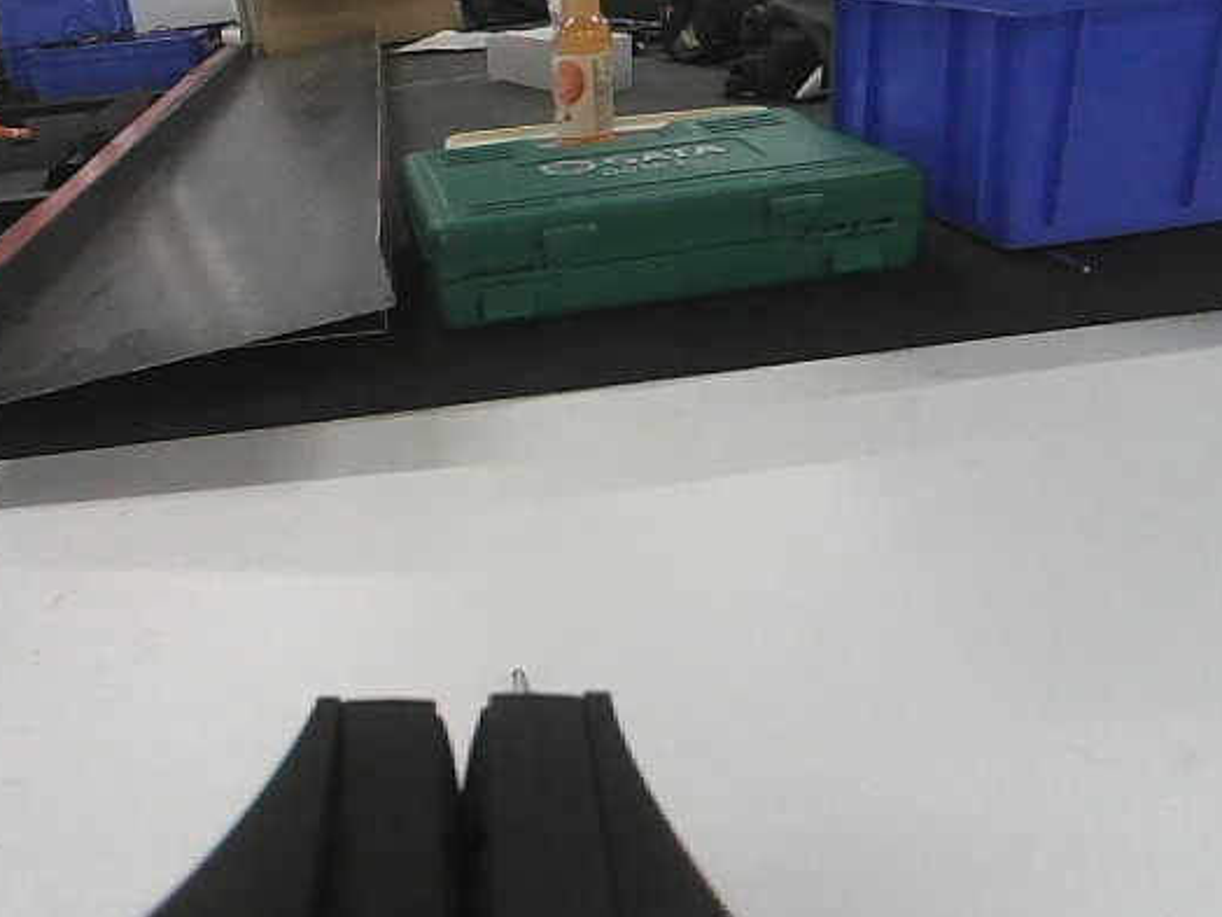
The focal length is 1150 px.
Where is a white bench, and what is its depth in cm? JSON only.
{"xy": [908, 582], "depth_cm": 52.8}
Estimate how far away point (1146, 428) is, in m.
0.645
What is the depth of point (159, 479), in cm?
71.2
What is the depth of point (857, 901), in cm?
36.5
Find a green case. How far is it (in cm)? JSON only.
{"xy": [663, 208], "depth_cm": 77.4}
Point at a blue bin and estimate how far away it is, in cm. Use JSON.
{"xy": [1036, 94], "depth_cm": 76.7}
